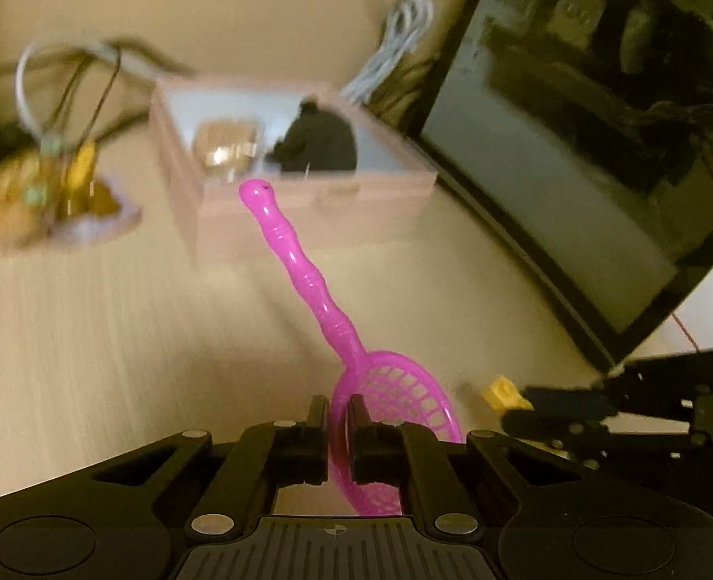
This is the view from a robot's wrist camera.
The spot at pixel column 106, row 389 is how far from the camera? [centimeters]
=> 18.7
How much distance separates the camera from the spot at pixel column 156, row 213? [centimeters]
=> 29.1
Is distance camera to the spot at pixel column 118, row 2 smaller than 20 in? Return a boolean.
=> true
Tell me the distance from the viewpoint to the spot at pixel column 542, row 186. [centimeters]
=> 36.6
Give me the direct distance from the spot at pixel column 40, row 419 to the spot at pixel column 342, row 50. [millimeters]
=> 464
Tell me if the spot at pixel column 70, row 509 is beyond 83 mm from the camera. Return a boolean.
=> false
